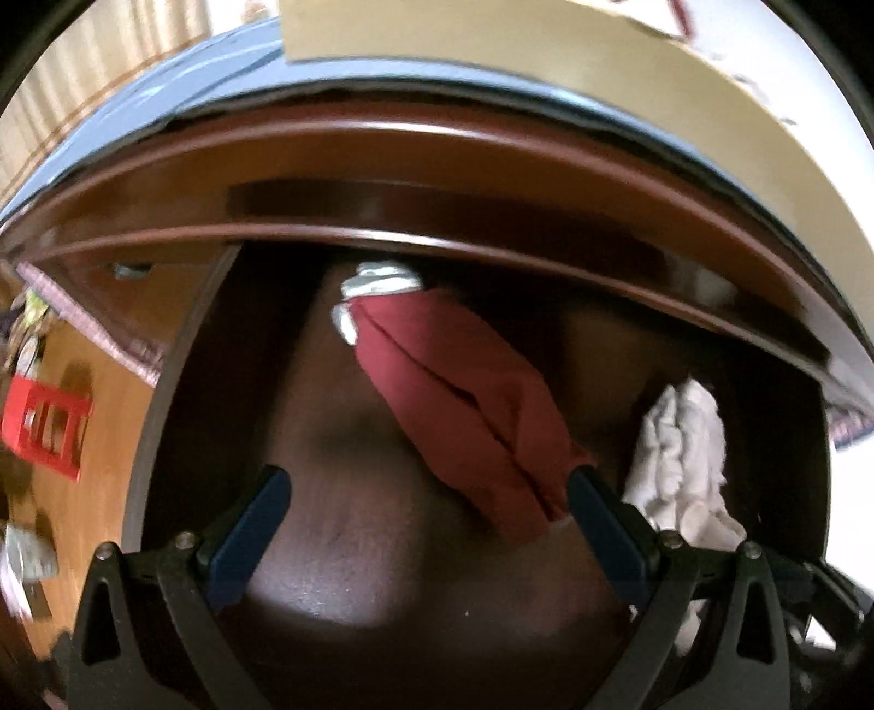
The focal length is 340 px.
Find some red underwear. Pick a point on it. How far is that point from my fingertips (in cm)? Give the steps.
Where the fingertips would meet: pixel (428, 460), depth ≈ 13.1 cm
Red underwear: pixel (465, 404), depth ≈ 13.5 cm
Ahead = object depth − fingertip depth = 13.5 − 13.1 = 0.4 cm
Right of the fingertips ≈ 1.5 cm
Down from the fingertips ≈ -2.2 cm
Straight-line distance = √(ahead² + right² + down²) = √(0.4² + 1.5² + (-2.2)²) = 2.7 cm
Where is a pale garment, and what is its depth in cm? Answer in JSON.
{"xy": [683, 465], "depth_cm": 12.0}
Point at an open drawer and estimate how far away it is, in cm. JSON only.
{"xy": [350, 546], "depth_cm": 14.8}
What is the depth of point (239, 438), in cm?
15.8
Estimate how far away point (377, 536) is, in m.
0.15
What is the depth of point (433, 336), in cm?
14.3
